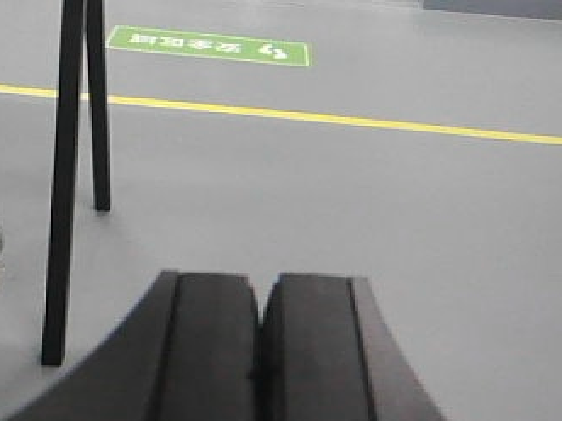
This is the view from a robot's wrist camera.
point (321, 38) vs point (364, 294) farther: Point (321, 38)
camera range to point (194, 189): 217 centimeters
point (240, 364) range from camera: 10 centimeters
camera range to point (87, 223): 196 centimeters
